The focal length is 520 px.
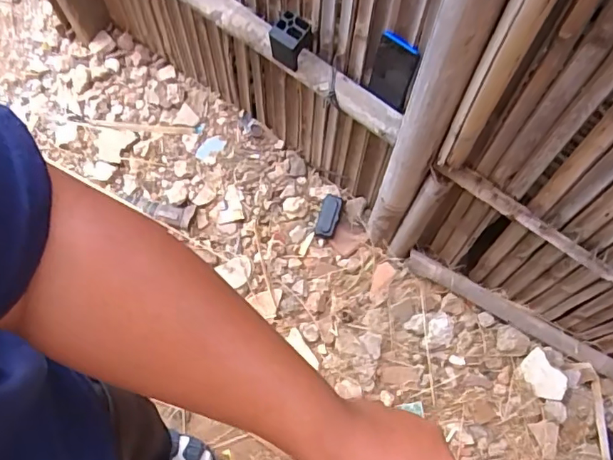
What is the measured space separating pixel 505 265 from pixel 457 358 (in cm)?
24.9

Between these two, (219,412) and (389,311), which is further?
(389,311)

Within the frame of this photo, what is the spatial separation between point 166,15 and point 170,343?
1150 mm

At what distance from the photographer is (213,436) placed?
1.165 metres

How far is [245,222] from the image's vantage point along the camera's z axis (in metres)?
1.325

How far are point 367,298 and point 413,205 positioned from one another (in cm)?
28.8

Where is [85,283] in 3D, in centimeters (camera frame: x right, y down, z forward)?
(-12.1, 3.0, 28.4)

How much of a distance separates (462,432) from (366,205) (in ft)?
1.950

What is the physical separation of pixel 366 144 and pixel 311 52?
24.0cm

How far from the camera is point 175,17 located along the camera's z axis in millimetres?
1245

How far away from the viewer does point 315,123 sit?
1.181 metres

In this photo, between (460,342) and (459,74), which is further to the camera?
(460,342)

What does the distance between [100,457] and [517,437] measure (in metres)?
1.031

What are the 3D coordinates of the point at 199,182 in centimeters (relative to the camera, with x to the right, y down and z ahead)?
(-27.2, -11.8, 133.9)

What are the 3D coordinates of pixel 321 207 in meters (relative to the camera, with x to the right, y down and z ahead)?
(0.039, -0.053, 1.294)

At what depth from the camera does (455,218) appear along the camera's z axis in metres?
1.122

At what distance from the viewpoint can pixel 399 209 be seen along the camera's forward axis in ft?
3.673

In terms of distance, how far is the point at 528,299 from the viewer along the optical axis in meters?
1.232

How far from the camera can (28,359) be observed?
1.207 feet

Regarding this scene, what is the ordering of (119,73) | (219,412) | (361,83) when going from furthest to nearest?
(119,73) → (361,83) → (219,412)

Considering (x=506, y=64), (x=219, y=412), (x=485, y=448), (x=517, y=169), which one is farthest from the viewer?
(x=485, y=448)

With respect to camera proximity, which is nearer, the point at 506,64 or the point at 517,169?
the point at 506,64

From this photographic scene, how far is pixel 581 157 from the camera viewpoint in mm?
828
